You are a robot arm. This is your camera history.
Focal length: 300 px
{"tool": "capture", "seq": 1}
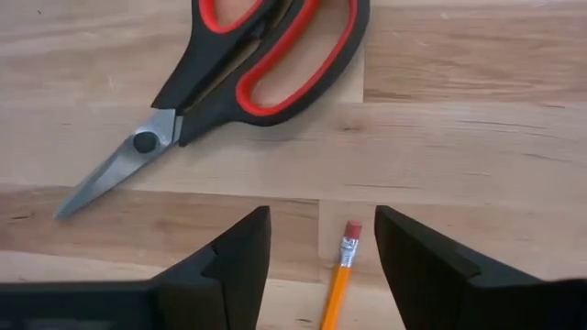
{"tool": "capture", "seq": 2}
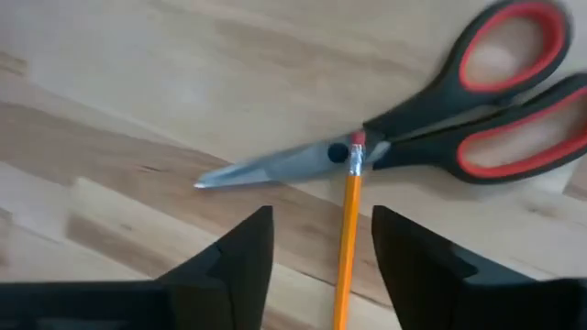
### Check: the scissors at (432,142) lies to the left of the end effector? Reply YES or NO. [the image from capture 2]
NO

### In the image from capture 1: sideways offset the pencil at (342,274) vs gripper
right: 1.0 centimeters

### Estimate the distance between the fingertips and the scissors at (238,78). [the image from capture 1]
approximately 6.7 centimeters

